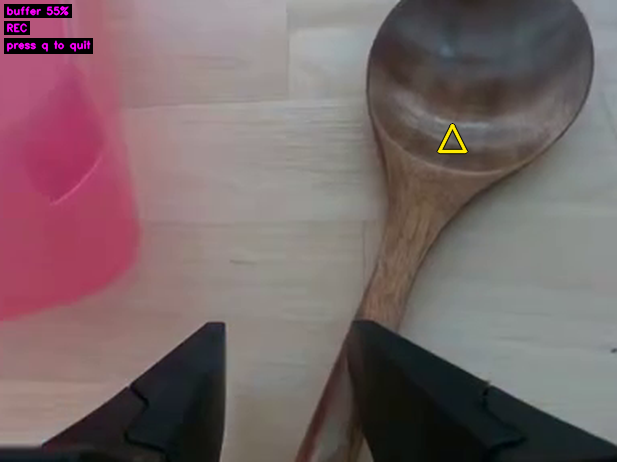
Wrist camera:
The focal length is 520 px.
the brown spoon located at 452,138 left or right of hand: Right.
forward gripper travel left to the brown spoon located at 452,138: 3.7 centimetres.
